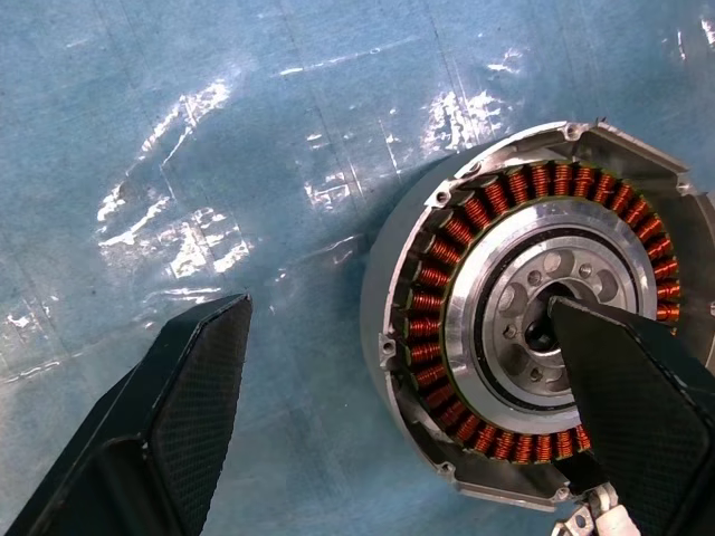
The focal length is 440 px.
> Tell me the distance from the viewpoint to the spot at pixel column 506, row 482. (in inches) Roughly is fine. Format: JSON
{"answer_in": 4}
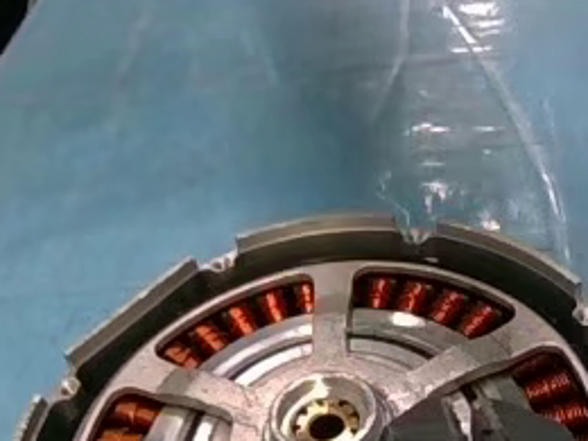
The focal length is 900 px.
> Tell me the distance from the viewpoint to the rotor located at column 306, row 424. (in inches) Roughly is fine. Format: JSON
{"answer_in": 5}
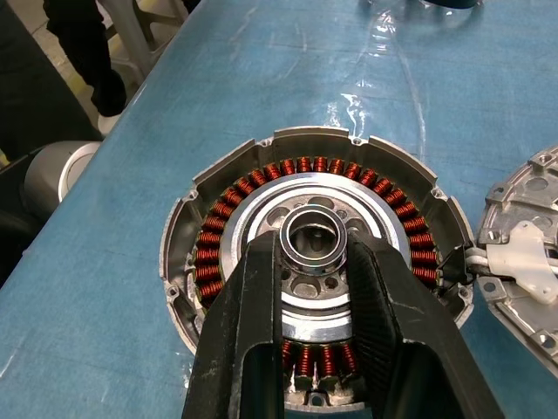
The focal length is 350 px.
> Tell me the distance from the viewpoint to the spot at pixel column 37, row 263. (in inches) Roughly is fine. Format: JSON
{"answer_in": 6}
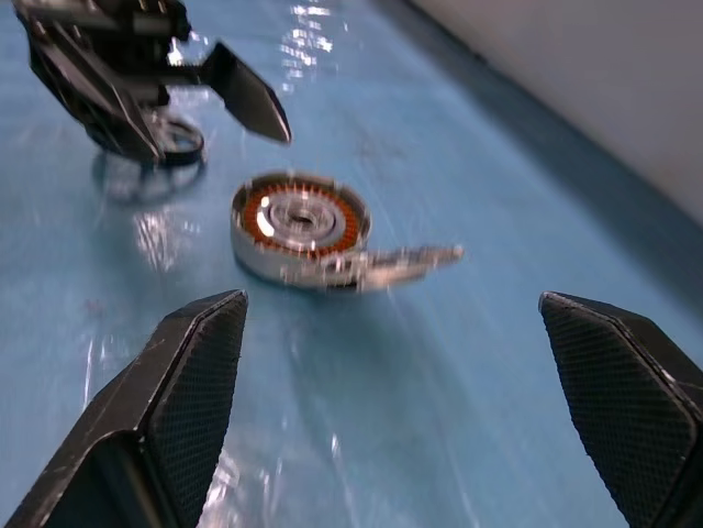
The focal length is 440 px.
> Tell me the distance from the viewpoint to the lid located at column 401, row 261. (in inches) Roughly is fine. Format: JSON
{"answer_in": 9}
